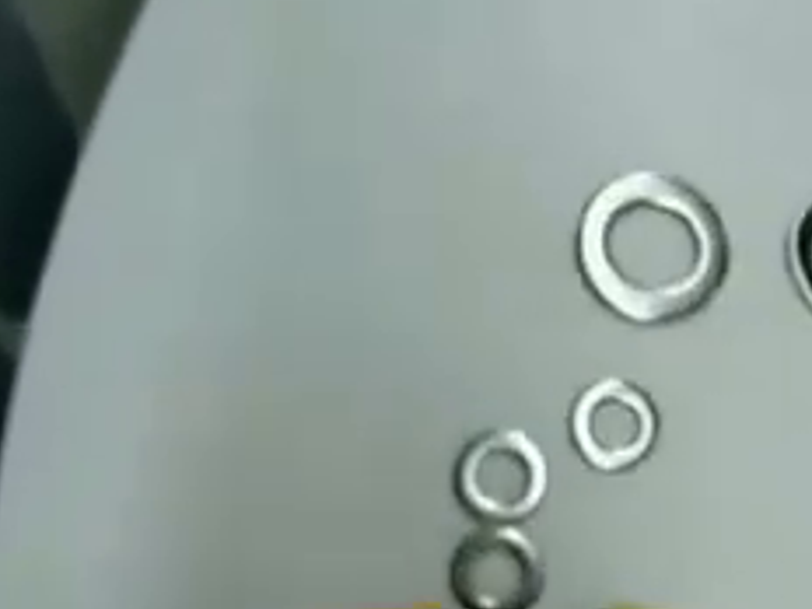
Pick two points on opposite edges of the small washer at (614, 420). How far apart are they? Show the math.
True size: about 2.0 cm
Opposite edges: (614, 379), (614, 470)
Size in pixels = 470 - 379 = 91 px
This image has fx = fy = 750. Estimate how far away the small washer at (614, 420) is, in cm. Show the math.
Depth = focal length * true size / size in pixels = 750 * 2.0 / 91 = 16.5 cm
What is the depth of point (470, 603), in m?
0.143
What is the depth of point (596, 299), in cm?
16.4
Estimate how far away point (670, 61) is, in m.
0.185
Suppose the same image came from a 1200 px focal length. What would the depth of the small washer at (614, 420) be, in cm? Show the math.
Depth = focal length * true size / size in pixels = 1200 * 2.0 / 91 = 26.4 cm
